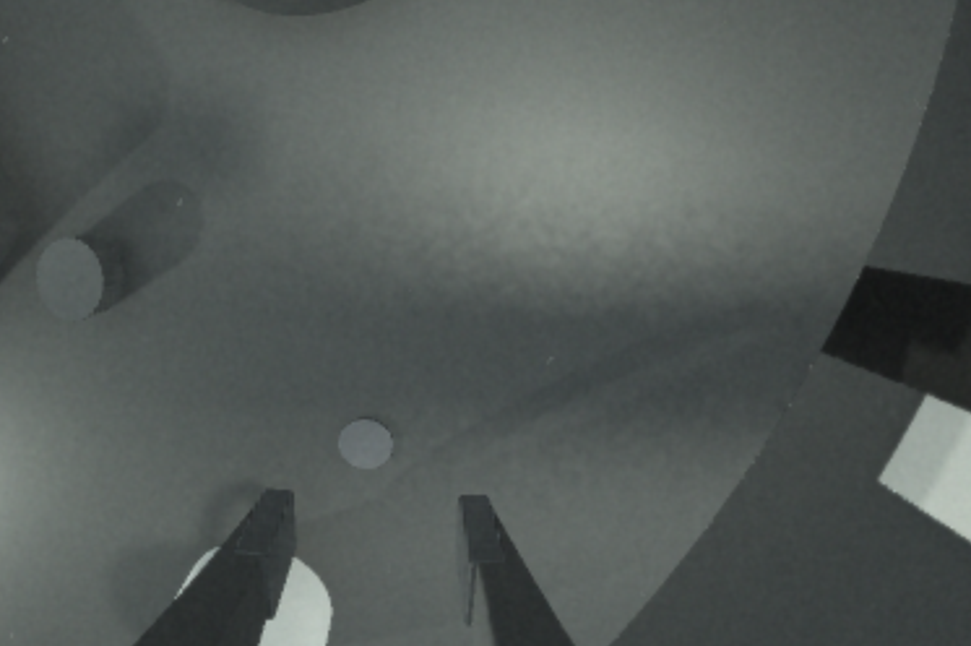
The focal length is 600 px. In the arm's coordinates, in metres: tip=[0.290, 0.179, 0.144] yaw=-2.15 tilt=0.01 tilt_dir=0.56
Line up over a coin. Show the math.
Coin: pixel (365, 444)
Where the gripper would land: (392, 384)
Error right in the image ~ -0.010 m
Error up in the image ~ -0.025 m
Image right, in the arm's axes = (cos(yaw), sin(yaw)) = (cos(-2.15), sin(-2.15)) = (-0.547, -0.837)
Image up, in the arm's axes = (-sin(yaw), cos(yaw)) = (0.837, -0.547)
Move = error right * image right + error up * image up = -0.010 * (-0.547, -0.837) + (-0.025) * (0.837, -0.547) = (-0.015, 0.022) m
Goal = tip + move = (0.290, 0.179) + (-0.015, 0.022) = (0.275, 0.201) m
Length of the move = sqrt((-0.015)**2 + 0.022**2) = 0.027 m
Lined up already (within 0.02 m)? 0.027 >= 0.02, so no
